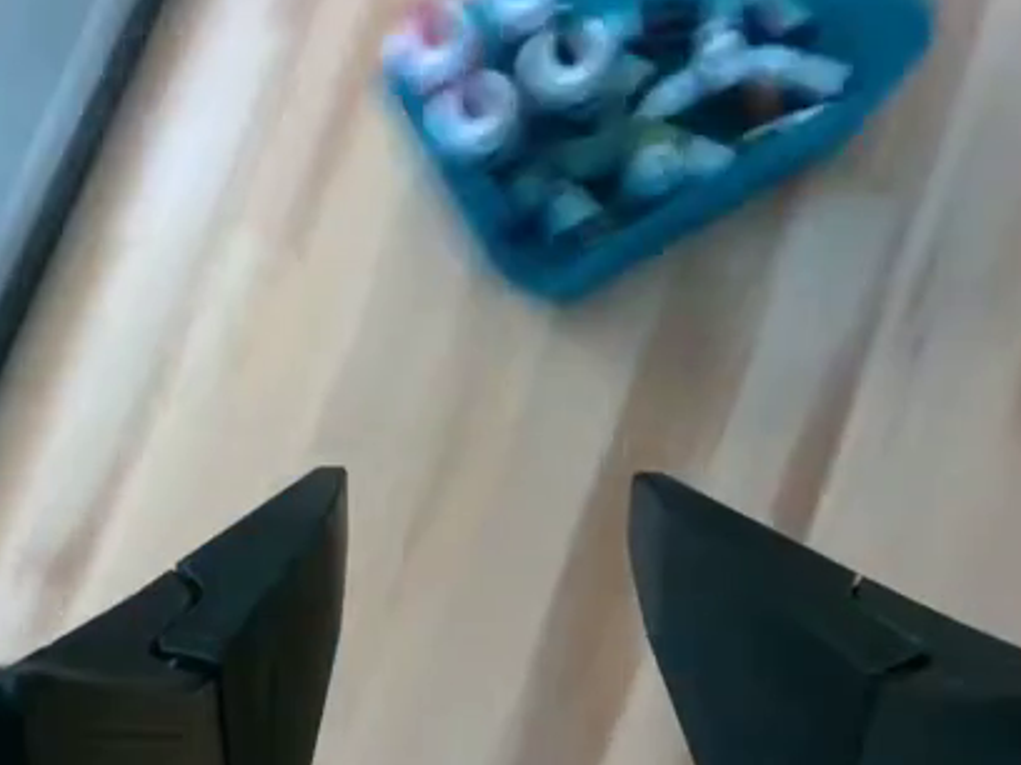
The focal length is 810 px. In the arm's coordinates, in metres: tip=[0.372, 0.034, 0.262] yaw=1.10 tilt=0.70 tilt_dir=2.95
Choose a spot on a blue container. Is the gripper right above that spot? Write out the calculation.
Blue container: pixel (867, 21)
Where the gripper would land: (595, 599)
Gap right in the image ≈ 0.121 m
Gap up in the image ≈ 0.207 m
Image right, in the arm's axes = (cos(yaw), sin(yaw)) = (cos(1.10), sin(1.10)) = (0.454, 0.891)
Image up, in the arm's axes = (-sin(yaw), cos(yaw)) = (-0.891, 0.454)
Move = gap right × image right + gap up × image up = 0.121 × (0.454, 0.891) + 0.207 × (-0.891, 0.454) = (-0.130, 0.202) m
Goal = tip + move = (0.372, 0.034) + (-0.130, 0.202) = (0.242, 0.236) m
Length of the move = √((-0.130)² + 0.202²) = 0.240 m
Lined up (within 0.02 m)? 0.240 ≥ 0.02, so no
